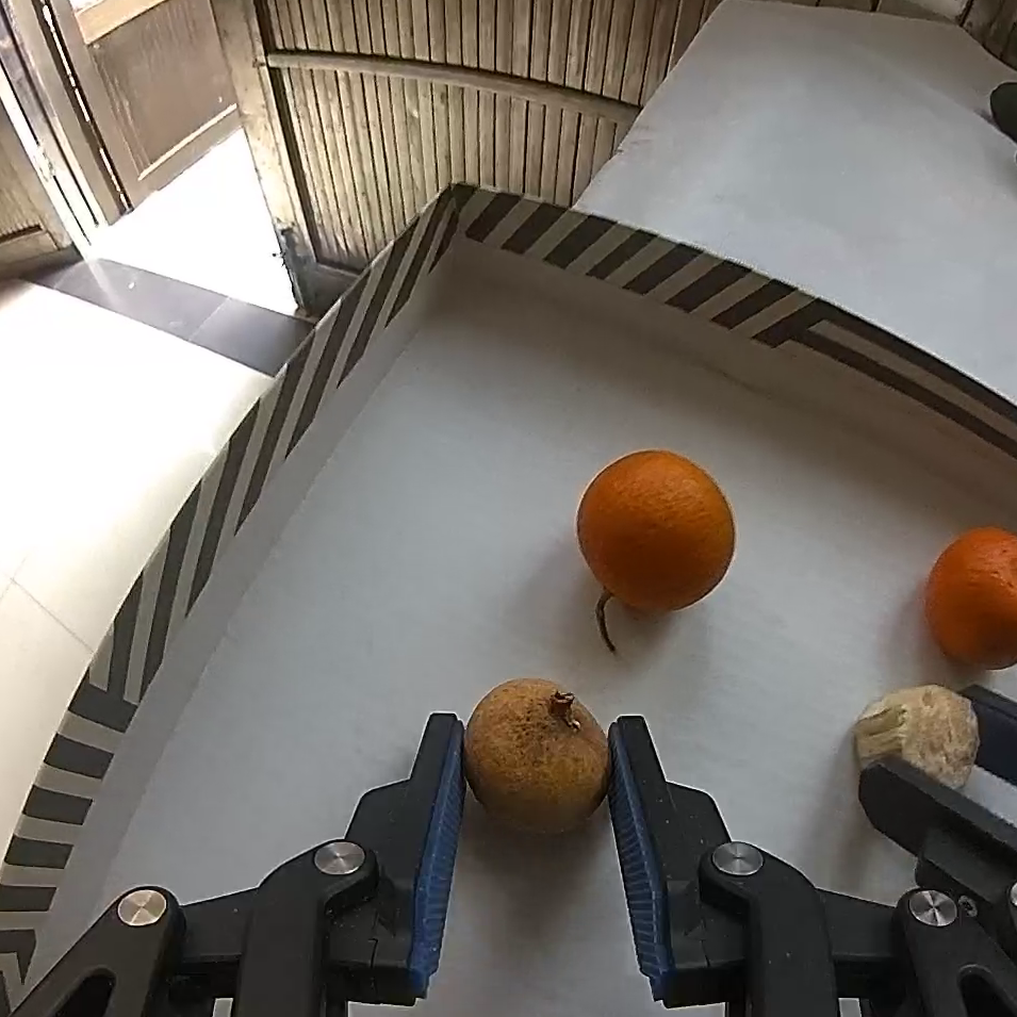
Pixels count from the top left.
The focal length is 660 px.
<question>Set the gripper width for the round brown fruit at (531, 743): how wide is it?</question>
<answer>~2.4 cm</answer>
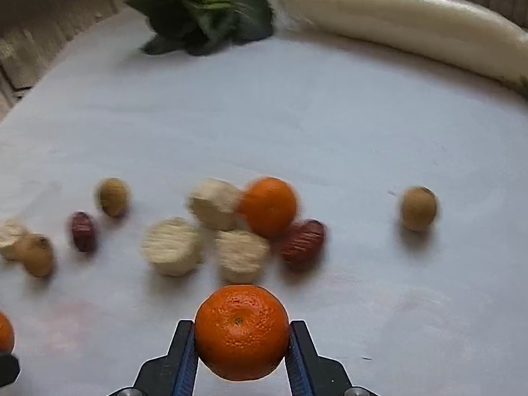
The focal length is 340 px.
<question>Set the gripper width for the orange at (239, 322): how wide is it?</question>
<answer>~3.1 cm</answer>
